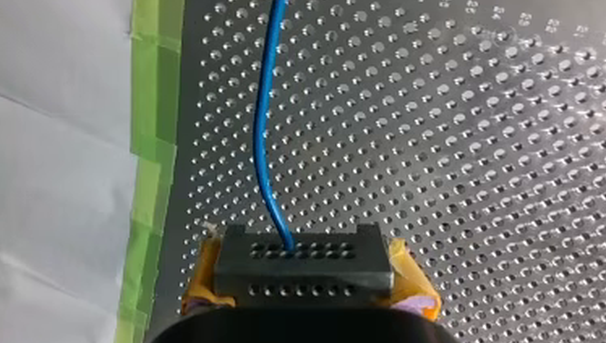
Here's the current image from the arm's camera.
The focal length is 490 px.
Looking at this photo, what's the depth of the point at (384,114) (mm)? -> 423mm
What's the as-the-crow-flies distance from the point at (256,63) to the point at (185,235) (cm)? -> 21.0cm
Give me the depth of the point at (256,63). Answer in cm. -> 43.6cm
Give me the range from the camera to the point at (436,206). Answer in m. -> 0.443m
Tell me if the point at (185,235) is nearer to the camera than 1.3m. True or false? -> true
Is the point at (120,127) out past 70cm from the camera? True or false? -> false
